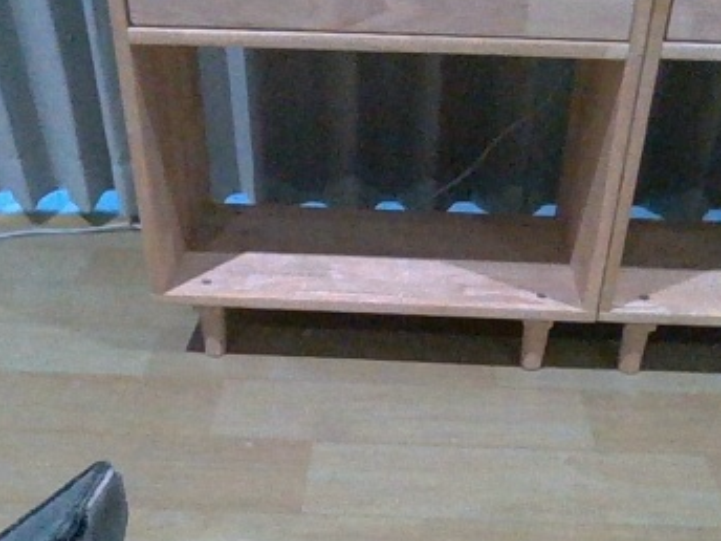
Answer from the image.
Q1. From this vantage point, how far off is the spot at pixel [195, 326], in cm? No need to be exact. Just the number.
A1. 120

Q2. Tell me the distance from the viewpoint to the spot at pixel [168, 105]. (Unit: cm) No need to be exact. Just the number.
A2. 103

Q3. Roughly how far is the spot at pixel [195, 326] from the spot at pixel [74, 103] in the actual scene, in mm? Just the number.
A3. 386

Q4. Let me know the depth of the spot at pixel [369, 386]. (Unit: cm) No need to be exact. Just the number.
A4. 110

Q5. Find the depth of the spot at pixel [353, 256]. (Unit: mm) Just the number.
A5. 1150

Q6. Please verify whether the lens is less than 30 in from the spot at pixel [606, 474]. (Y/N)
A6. N

